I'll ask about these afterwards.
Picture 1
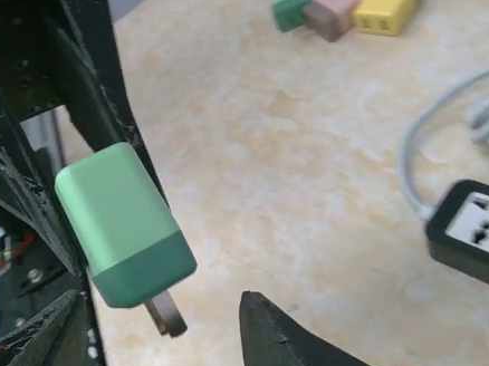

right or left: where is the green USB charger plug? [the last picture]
Left
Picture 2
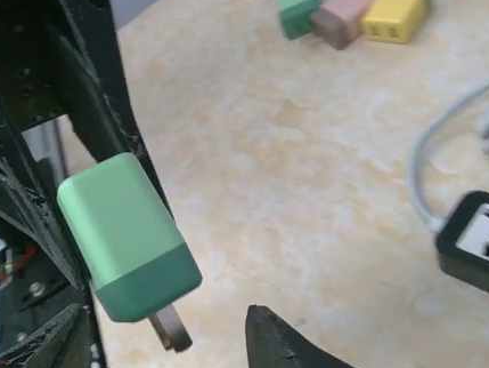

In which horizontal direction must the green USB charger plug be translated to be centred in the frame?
Right
